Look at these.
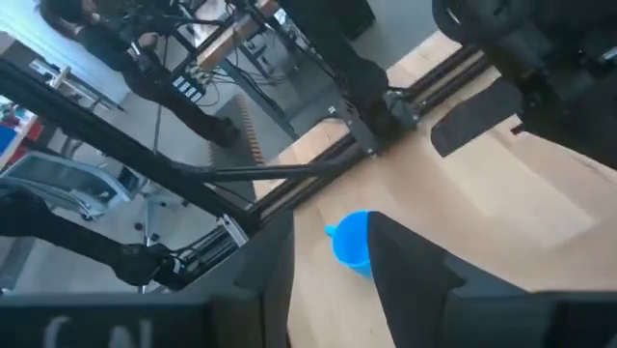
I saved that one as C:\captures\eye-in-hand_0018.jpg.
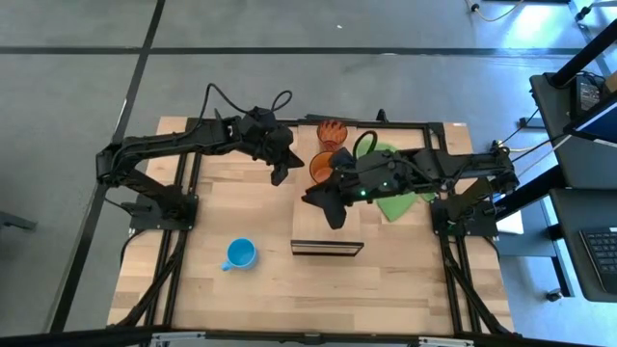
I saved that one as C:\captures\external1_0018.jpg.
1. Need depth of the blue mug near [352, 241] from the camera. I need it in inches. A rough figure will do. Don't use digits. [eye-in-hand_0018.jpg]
twenty inches
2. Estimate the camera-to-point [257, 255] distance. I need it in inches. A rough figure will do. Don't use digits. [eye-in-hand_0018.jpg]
three inches
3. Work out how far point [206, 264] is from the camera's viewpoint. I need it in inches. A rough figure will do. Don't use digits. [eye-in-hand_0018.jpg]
twenty-nine inches
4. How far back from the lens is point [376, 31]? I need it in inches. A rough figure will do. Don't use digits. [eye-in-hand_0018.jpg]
one hundred two inches
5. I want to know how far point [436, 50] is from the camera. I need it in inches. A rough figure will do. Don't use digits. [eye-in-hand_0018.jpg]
twenty-eight inches
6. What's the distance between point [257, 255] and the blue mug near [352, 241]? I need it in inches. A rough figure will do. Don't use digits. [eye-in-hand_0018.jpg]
eighteen inches
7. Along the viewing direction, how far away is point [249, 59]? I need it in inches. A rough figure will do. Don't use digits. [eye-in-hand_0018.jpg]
one hundred twenty-two inches
